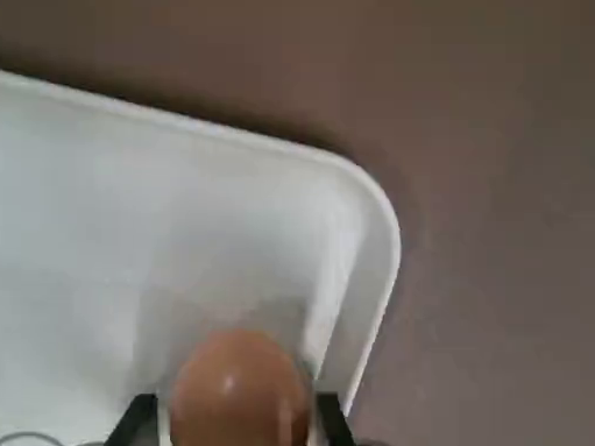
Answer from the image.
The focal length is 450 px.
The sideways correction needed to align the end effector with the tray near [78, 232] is 1.9 in left.
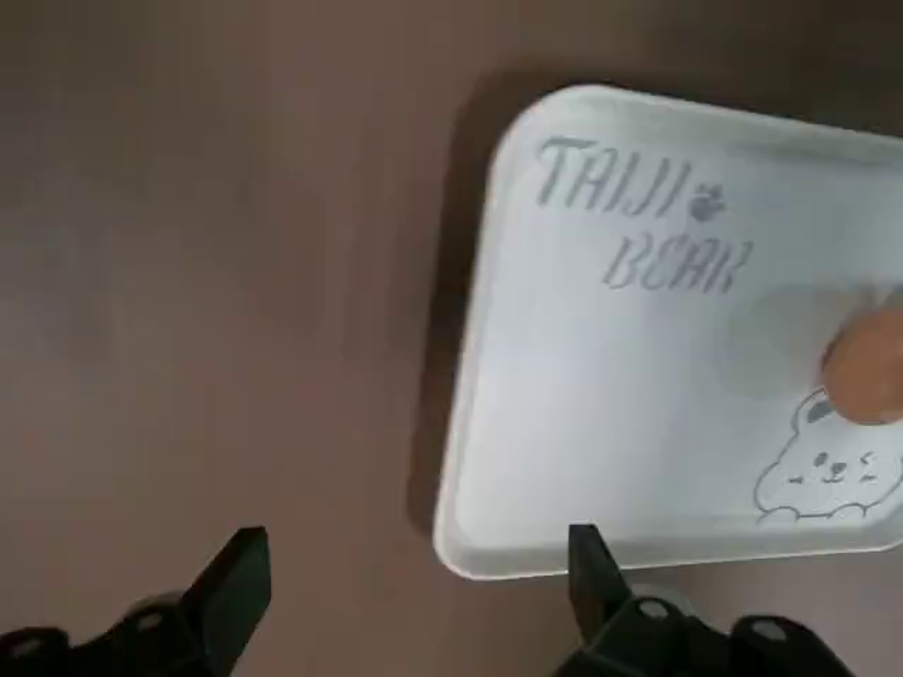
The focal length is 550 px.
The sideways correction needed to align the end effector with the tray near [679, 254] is 4.0 in right.
